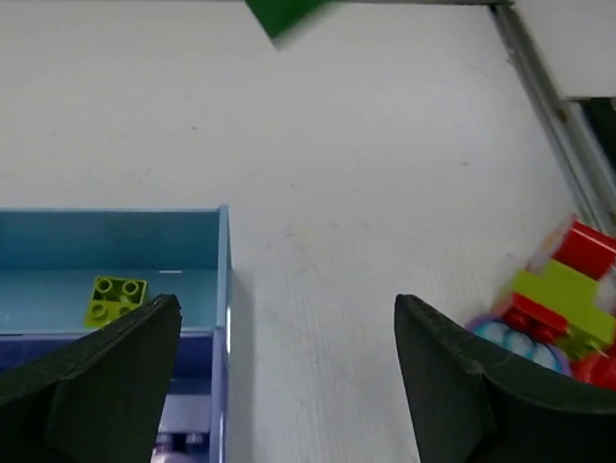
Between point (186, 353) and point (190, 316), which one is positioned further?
point (190, 316)

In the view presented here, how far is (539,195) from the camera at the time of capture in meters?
0.39

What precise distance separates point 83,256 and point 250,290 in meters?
0.11

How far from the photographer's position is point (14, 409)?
6.5 centimetres

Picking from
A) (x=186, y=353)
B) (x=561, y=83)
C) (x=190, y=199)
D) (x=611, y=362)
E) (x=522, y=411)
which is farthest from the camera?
(x=561, y=83)

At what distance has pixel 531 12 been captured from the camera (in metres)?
0.52

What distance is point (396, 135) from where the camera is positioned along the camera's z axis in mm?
415

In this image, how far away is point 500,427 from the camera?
0.221 ft

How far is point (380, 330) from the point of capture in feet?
1.04

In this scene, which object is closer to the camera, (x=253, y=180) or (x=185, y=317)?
(x=185, y=317)

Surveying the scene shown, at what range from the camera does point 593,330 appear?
27.6 centimetres

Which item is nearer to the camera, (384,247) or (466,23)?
(384,247)

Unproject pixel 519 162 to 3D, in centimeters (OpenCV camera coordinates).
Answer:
(18.1, -5.9, 41.1)

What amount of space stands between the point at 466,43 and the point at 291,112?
0.21m

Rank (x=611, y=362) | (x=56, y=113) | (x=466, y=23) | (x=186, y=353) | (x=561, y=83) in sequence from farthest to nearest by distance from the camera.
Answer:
(x=466, y=23), (x=561, y=83), (x=56, y=113), (x=611, y=362), (x=186, y=353)

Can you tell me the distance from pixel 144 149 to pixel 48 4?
218 millimetres

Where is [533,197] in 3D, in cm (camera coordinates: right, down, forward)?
(18.5, -2.7, 39.1)

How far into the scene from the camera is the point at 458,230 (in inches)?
14.46

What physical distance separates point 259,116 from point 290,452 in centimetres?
27.0

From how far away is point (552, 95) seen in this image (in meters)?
0.46

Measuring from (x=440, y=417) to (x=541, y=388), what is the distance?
2.9 cm

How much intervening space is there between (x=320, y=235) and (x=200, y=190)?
0.10m

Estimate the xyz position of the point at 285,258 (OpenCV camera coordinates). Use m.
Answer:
(-0.016, 0.020, 0.341)
